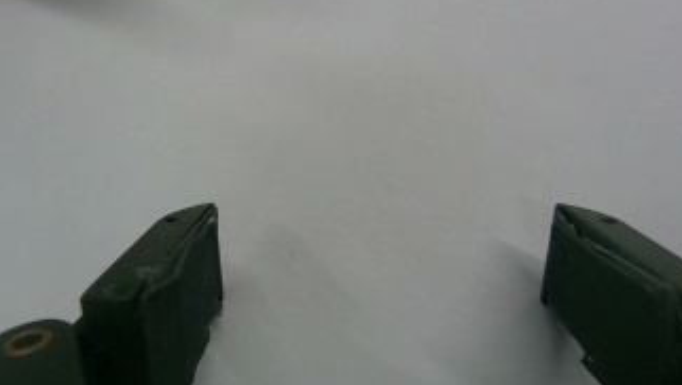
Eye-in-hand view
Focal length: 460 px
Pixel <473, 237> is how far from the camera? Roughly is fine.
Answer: 5 in.
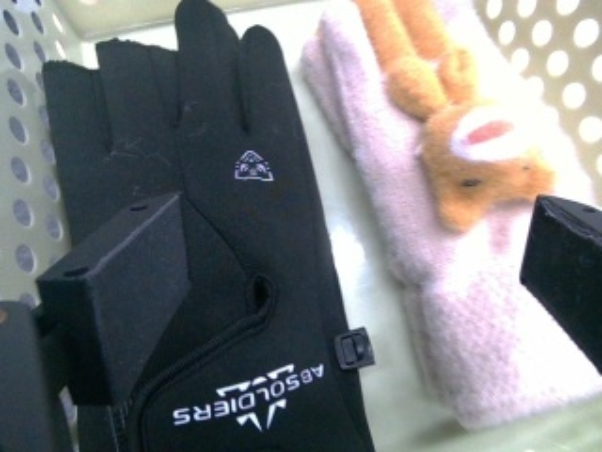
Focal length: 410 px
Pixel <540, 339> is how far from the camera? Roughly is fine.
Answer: 5 in.
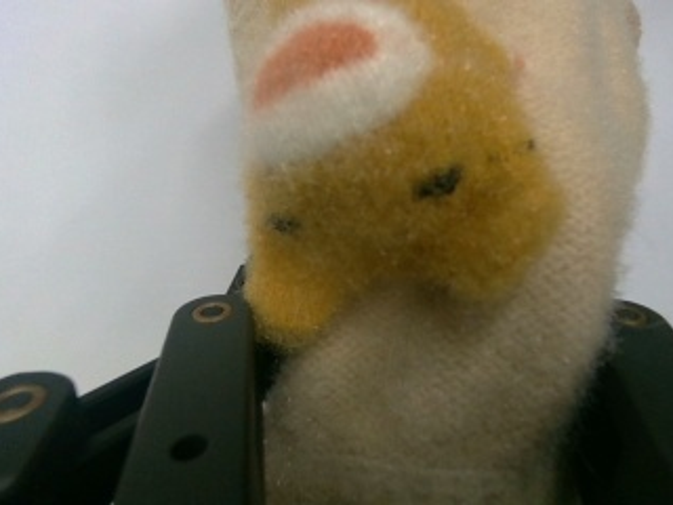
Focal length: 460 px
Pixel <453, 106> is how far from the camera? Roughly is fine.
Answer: 2 in.
